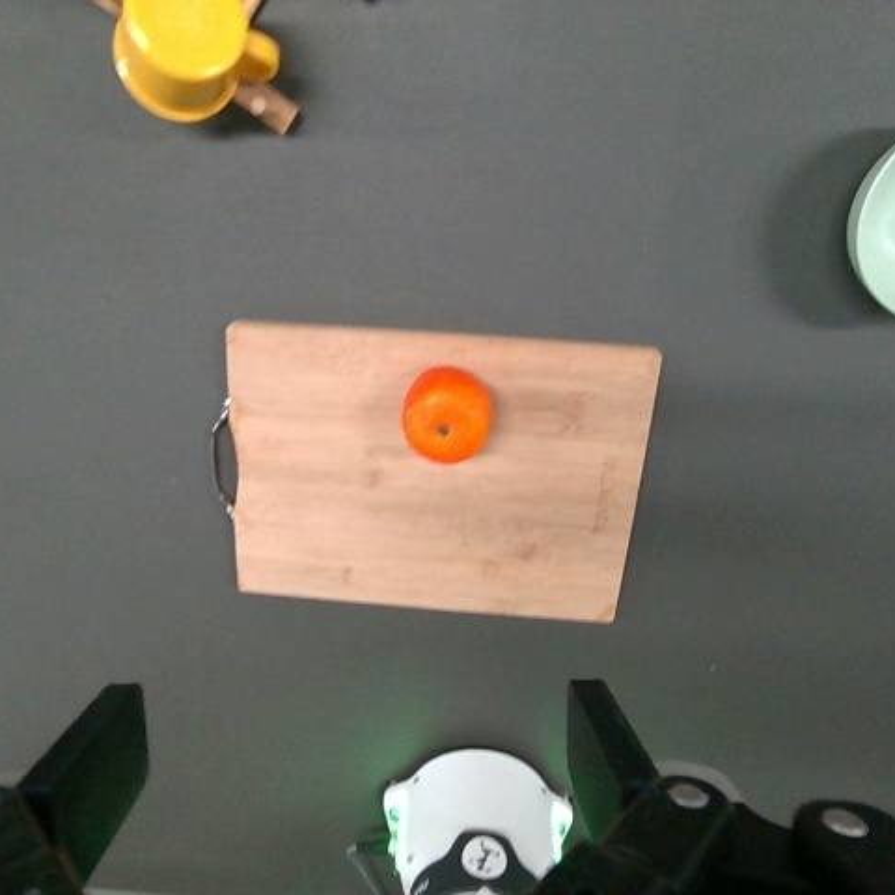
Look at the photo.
Q1. If the orange @ (446, 405) stays put and the yellow cup is nudged so they separate, which way is the yellow cup nudged, left or right, as the camera sees it?
A1. left

Q2. Seen from the reverse side of a transparent slide of this photo, which side of the yellow cup is the orange @ (446, 405) on: right or left?
A2. left

Q3. Measuring in pixels up from the bottom edge of the photo, is the orange @ (446, 405) at a lesser height than the yellow cup?
A3. yes

